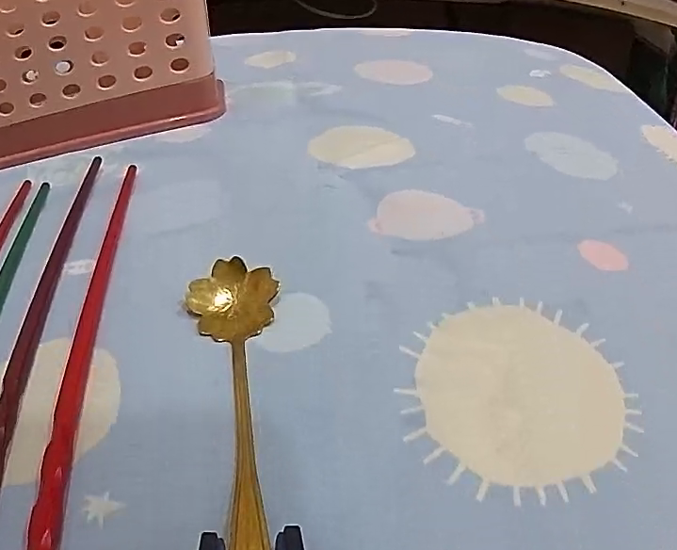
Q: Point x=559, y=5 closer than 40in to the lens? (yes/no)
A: Yes.
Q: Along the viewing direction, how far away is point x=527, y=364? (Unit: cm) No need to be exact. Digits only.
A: 16
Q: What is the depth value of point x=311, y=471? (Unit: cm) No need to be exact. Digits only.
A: 13
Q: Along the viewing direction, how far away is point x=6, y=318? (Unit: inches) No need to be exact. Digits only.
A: 7
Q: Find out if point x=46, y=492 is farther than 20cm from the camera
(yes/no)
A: No.
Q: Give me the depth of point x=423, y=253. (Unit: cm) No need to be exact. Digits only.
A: 20
